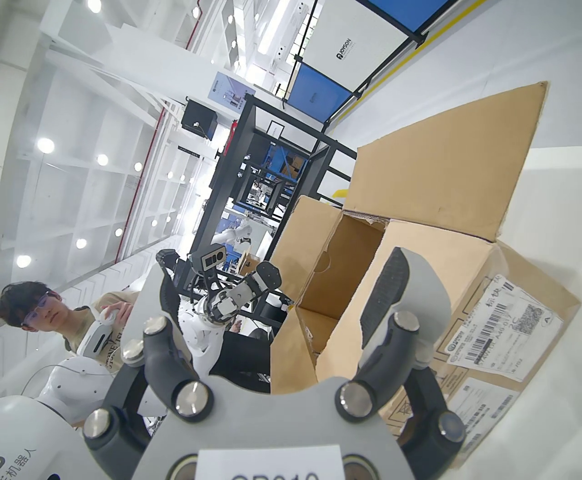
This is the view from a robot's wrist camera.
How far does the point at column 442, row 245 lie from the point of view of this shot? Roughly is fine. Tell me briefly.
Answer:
It's 0.19 m away.
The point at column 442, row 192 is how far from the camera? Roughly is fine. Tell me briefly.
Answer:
Roughly 0.21 m.
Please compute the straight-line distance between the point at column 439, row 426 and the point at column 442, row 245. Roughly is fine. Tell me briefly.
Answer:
roughly 0.17 m
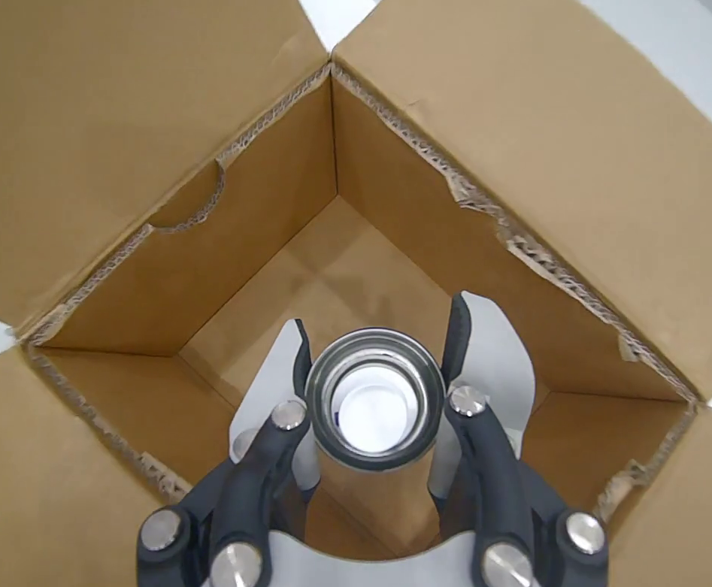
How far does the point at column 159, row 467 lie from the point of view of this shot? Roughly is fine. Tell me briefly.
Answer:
It's 0.19 m away.
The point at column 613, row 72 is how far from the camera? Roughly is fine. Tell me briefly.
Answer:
Roughly 0.19 m.
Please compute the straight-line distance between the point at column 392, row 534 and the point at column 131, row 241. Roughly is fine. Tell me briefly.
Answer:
roughly 0.30 m
